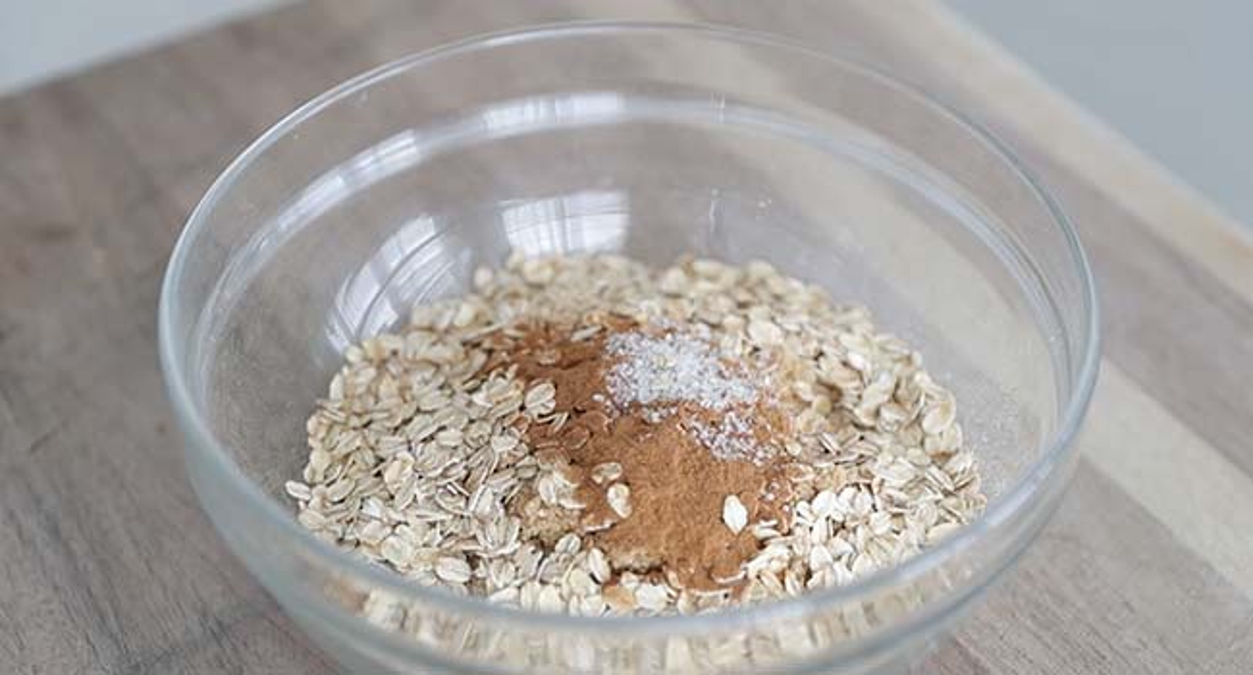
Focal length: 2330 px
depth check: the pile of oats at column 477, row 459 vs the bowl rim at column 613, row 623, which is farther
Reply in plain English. The pile of oats is the more distant one.
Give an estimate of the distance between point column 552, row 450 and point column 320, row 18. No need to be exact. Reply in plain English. Around 0.26m, point to point.
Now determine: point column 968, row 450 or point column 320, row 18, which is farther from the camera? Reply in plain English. Point column 320, row 18 is the more distant one.
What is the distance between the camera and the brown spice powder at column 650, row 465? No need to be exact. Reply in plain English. That's 0.57m.
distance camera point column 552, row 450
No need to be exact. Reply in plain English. The depth is 0.58m.
